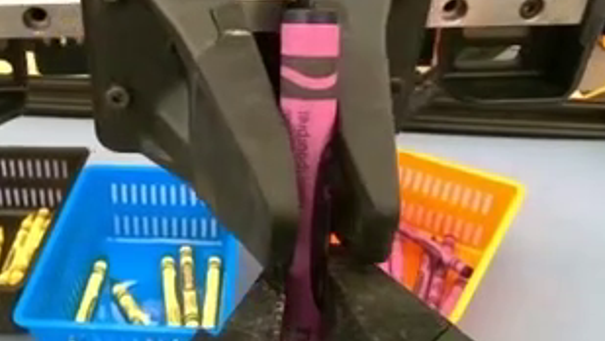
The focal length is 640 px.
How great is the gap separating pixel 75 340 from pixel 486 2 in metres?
0.259

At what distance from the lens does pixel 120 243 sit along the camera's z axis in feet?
1.462

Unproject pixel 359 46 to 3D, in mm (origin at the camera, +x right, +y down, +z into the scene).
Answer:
(10, -22, 117)

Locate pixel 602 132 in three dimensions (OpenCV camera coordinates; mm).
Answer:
(261, -34, 597)

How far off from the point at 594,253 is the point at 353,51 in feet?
1.348

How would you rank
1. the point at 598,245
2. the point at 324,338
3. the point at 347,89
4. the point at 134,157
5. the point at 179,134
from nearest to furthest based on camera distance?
the point at 324,338
the point at 347,89
the point at 179,134
the point at 598,245
the point at 134,157

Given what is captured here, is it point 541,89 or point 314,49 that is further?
point 541,89

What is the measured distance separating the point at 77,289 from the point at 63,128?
0.753 feet

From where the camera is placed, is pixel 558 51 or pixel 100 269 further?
pixel 100 269

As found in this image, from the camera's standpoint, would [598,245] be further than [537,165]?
No

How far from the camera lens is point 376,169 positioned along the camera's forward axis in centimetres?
9.7

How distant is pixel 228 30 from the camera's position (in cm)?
11.5

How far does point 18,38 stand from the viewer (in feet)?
0.466

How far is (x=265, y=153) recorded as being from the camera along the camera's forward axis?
3.83 inches

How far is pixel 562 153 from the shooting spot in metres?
0.577

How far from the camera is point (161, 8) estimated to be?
11.7cm

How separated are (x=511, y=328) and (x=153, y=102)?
1.072 feet

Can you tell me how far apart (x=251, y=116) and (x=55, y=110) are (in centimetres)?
54.2

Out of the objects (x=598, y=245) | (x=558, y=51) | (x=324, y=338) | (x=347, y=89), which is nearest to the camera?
(x=324, y=338)

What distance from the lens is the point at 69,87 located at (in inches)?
24.85

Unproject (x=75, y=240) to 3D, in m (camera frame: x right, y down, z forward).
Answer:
(-0.146, 0.045, 0.393)

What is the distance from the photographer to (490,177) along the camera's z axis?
1.475ft

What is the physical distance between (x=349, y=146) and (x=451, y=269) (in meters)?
0.355
